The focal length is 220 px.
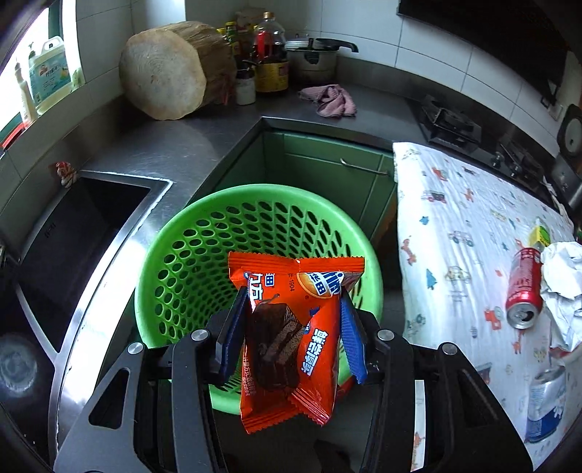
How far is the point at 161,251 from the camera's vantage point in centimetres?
23.9

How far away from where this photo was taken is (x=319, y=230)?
0.303m

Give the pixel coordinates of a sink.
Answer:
(66, 237)

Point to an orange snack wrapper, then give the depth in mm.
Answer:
(291, 328), 103 mm

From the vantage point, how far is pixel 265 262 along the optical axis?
0.391ft

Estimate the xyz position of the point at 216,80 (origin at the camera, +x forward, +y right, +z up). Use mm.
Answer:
(409, -178, 360)

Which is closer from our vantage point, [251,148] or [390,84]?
[251,148]

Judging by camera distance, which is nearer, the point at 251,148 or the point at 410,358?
the point at 410,358

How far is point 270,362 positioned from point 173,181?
0.358 metres

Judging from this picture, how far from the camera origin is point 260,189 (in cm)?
29.6

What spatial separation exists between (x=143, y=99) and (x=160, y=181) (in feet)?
1.329

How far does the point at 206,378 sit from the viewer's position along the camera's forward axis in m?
0.060

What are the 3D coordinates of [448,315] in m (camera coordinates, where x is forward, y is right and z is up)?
(0.200, 0.178, -0.092)

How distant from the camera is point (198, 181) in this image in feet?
1.131

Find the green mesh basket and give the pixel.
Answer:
(182,262)

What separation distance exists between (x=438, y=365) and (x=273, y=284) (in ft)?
0.277

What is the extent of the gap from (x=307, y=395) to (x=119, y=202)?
0.520 meters

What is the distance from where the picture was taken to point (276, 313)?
0.344 feet

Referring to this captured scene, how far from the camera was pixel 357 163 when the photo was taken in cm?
54.4

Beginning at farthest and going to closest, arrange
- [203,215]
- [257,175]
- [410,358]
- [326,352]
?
[257,175]
[203,215]
[326,352]
[410,358]
